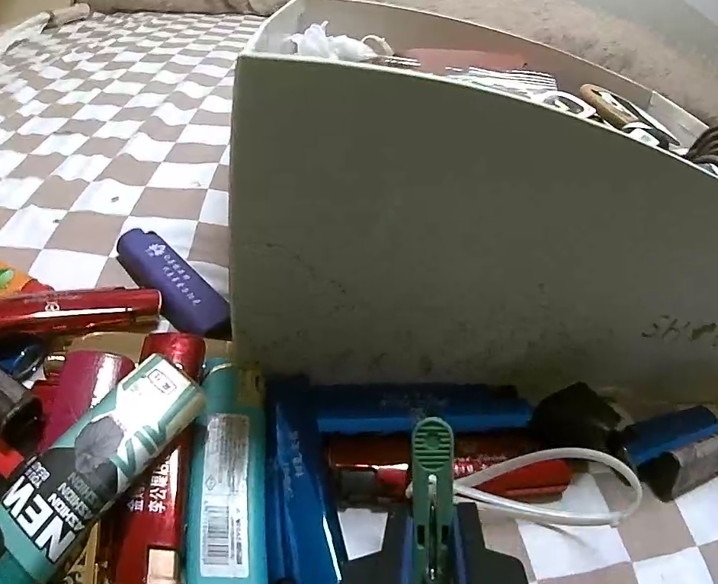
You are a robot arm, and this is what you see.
Say the depth of the green plastic clothespin at (431, 486). In mm, please. Roughly 108 mm
What's the z-distance of the spot at (383, 444) from the camera, in mm? Roughly 140 mm
What is the distance between the camera and the spot at (392, 569), in mm? Roughly 79 mm
Is the spot at (644, 31) more in the foreground than the spot at (498, 274)? Write 1 for yes and 0 for no. 0
Are the camera and the spot at (151, 259) separated by more than 500 mm? Write 1 for yes and 0 for no. 0
Taking depth into account, what's the distance between the spot at (644, 31) and the spot at (52, 561), in mm? Roughly 1308 mm
Let me know whether the spot at (347, 67) is farther from the camera than 50 mm. Write 1 for yes and 0 for no. 1
Report the depth value at the spot at (52, 561). In mm, please. Roughly 77 mm
